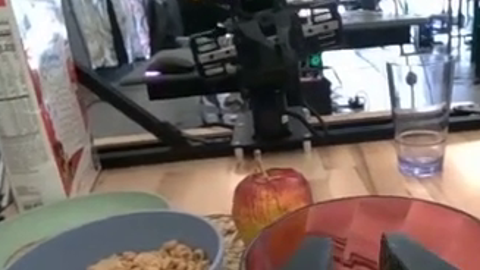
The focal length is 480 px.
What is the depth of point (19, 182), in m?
0.522
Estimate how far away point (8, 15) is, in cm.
46.8
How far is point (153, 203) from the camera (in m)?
0.513
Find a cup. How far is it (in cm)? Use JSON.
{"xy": [422, 74], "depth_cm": 58.0}
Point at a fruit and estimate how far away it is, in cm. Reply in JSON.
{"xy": [275, 191], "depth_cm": 40.0}
